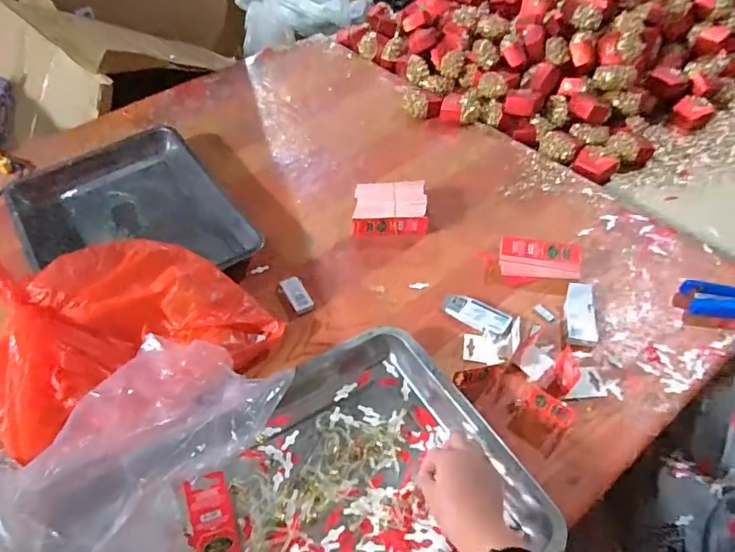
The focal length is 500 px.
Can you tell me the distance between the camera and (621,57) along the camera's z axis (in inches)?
41.89

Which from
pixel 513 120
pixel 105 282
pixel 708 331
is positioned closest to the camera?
pixel 105 282

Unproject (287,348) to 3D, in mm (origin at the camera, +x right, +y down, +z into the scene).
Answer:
(-121, 109, 735)

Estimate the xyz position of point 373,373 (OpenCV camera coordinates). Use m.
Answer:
(0.007, 0.139, 0.699)

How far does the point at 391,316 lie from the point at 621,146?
0.599m

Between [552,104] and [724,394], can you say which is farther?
[552,104]

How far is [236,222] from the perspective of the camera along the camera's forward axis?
0.855 metres

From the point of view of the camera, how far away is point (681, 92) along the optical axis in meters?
1.124

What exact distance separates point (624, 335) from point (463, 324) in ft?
0.746

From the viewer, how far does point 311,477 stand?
59.2cm

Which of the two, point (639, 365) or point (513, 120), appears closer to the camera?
point (639, 365)

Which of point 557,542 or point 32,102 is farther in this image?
point 32,102

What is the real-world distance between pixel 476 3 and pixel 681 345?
0.965m

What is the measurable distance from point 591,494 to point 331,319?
1.339 ft

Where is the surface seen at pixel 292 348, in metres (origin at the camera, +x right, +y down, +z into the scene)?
(-0.114, 0.110, 0.735)

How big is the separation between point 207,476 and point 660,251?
2.483ft

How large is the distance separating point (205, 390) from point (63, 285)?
0.728 ft

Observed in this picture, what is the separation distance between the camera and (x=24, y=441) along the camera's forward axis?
0.563 meters

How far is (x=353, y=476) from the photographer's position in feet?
1.941

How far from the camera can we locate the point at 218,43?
6.712 ft

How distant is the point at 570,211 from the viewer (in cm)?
90.1

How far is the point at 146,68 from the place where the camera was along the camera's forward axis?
45.04 inches

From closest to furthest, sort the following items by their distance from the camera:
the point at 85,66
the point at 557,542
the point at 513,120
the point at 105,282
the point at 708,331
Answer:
1. the point at 557,542
2. the point at 105,282
3. the point at 708,331
4. the point at 513,120
5. the point at 85,66
